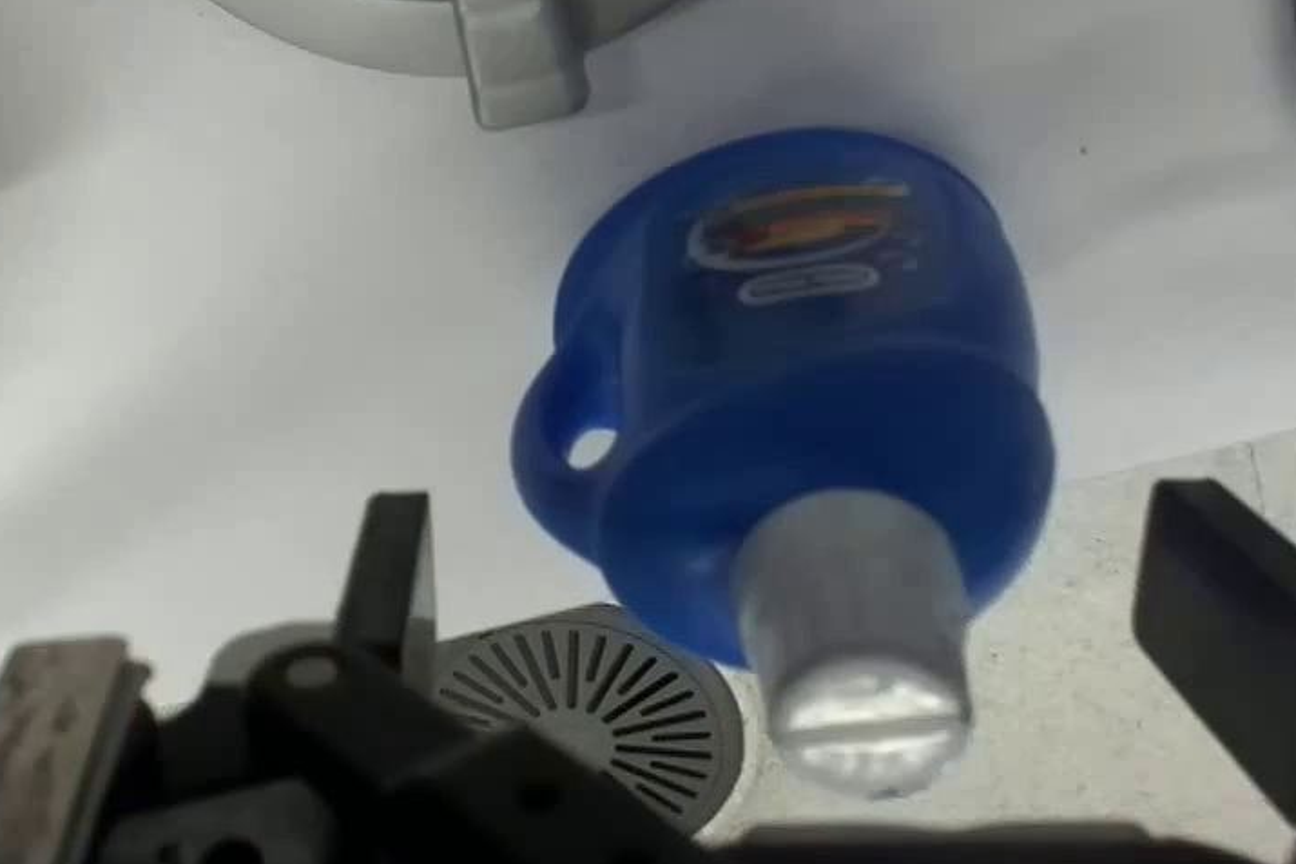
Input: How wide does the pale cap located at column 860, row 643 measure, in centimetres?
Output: 2.2 centimetres
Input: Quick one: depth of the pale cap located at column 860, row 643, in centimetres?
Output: Somewhere near 12.2 centimetres.
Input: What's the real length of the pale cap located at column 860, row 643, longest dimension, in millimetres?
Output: Approximately 31 millimetres.
